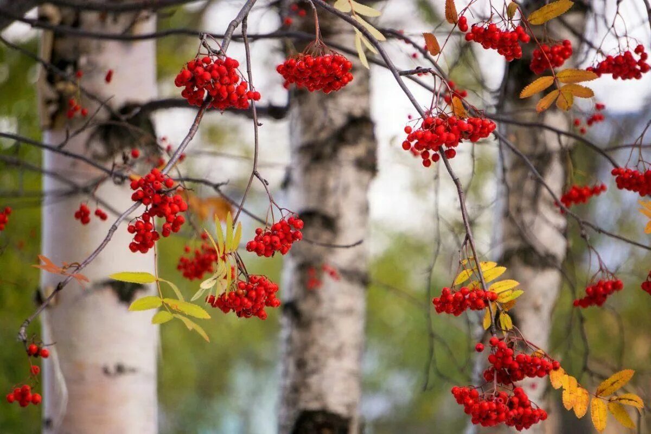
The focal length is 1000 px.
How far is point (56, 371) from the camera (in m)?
1.49
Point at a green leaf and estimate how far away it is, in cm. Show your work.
Pixel: (186, 308)
Endpoints: (163, 300), (209, 316)
Span in the image = sqrt((209 - 163)**2 + (316 - 300)**2) = 49 px
Physical span ~ 4.6 cm
Depth = focal length * physical span / span in the image = 1000 * 4.6 / 49 = 93.9 cm
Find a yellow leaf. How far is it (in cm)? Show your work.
Pixel: (575, 75)
Endpoints: (556, 76), (596, 75)
Span in the image = sqrt((596 - 556)**2 + (76 - 75)**2) = 40 px
Physical span ~ 4.5 cm
Depth = focal length * physical span / span in the image = 1000 * 4.5 / 40 = 112.5 cm
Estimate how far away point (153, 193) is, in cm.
87.3
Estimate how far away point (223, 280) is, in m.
0.92
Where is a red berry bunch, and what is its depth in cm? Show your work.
Pixel: (444, 135)
Endpoints: (402, 146), (494, 123)
Span in the image = sqrt((494 - 402)**2 + (146 - 123)**2) = 95 px
Physical span ~ 9.1 cm
Depth = focal length * physical span / span in the image = 1000 * 9.1 / 95 = 95.8 cm
